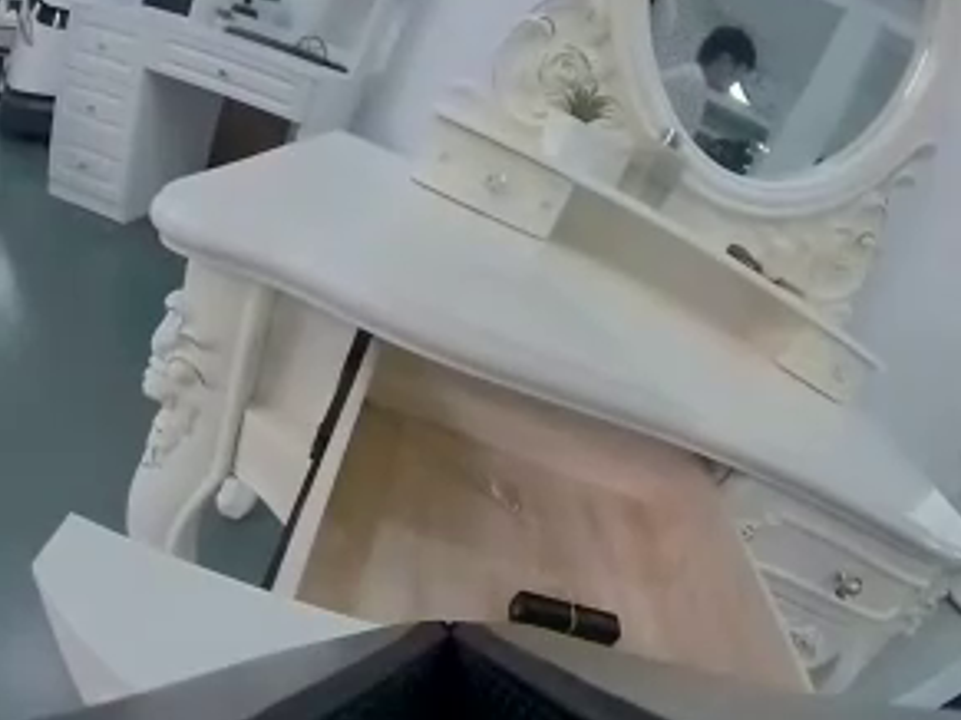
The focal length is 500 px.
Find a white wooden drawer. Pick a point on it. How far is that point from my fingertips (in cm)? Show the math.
Where the fingertips would meet: pixel (493, 599), depth: about 11.0 cm
White wooden drawer: pixel (470, 166), depth: about 52.5 cm
Forward = object depth - fingertip depth = 52.5 - 11.0 = 41.5 cm
Right of the fingertips: about 0.5 cm
Down from the fingertips: about -27.9 cm
Straight-line distance = sqrt(forward^2 + right^2 + down^2) = sqrt(41.5^2 + 0.5^2 + (-27.9)^2) = 50.0 cm
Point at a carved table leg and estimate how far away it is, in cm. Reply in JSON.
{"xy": [206, 351], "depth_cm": 33.9}
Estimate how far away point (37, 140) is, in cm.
184.4
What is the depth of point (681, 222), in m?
0.643
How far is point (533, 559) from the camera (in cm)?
35.0
